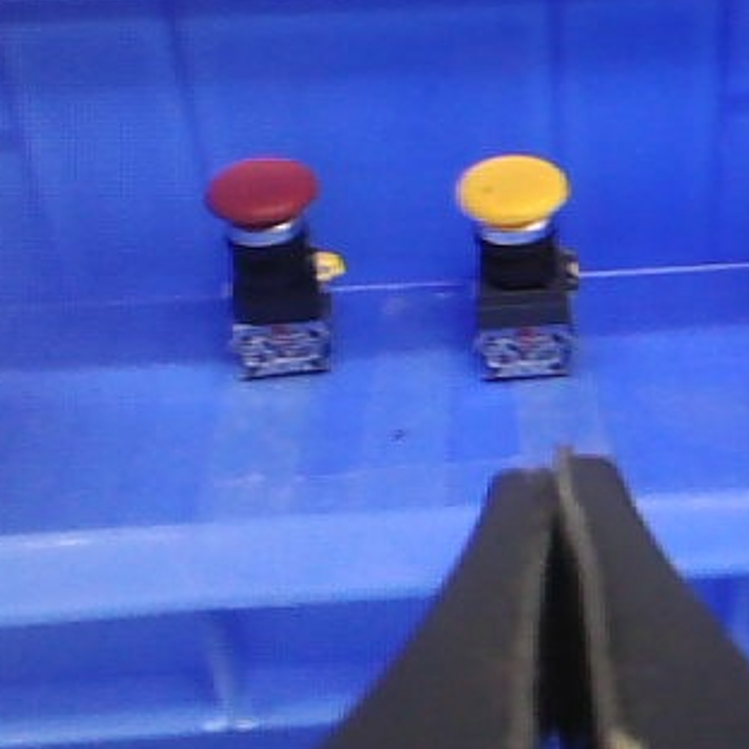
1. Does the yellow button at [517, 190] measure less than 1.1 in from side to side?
no
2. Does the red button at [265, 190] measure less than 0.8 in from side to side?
no
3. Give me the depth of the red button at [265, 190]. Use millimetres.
roughly 413 mm
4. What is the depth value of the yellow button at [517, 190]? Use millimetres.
roughly 410 mm
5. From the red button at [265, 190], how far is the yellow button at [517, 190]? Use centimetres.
roughly 8.8 cm
